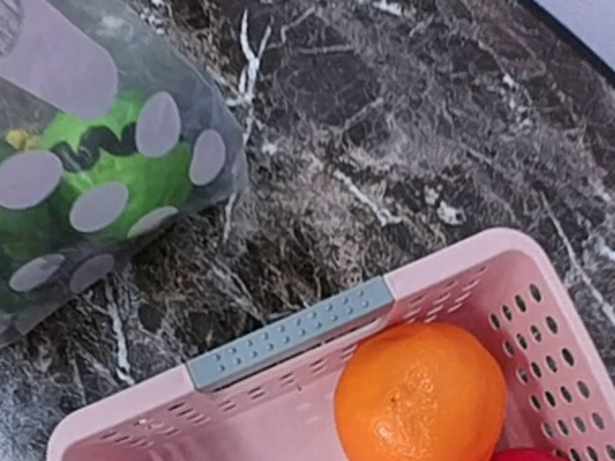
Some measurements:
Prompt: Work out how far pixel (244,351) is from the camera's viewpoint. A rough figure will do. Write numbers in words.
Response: nineteen centimetres

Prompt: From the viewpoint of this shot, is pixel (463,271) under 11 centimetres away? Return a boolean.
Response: false

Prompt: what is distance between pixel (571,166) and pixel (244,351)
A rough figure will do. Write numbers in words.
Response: twenty-four centimetres

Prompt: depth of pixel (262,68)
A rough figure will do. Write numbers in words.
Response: thirty-five centimetres

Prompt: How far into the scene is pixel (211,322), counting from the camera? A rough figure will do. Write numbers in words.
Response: twenty-eight centimetres

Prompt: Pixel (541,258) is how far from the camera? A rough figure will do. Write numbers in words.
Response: twenty-one centimetres

